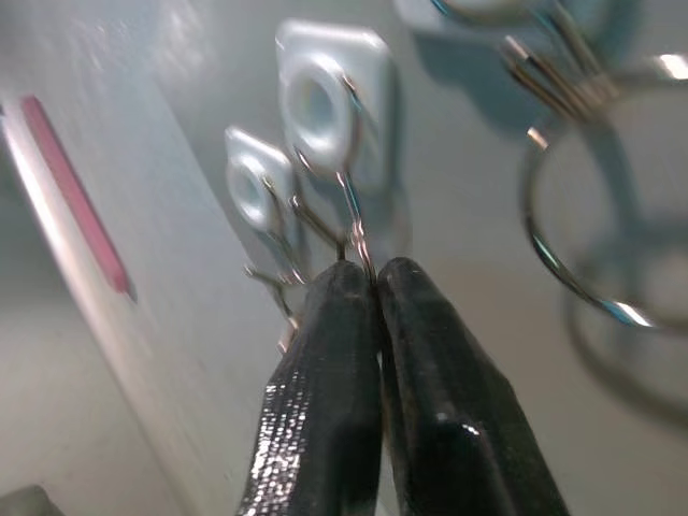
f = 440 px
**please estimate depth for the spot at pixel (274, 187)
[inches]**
Estimated at 6.1 in.

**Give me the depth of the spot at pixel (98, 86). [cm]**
It's roughly 28.6 cm from the lens.

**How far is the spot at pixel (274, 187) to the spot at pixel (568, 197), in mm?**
I get 101 mm.

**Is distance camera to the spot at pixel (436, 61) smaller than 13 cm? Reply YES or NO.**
YES

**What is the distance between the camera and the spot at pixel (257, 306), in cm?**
Estimated at 23.3 cm.

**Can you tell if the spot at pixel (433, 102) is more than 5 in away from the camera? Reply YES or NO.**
NO

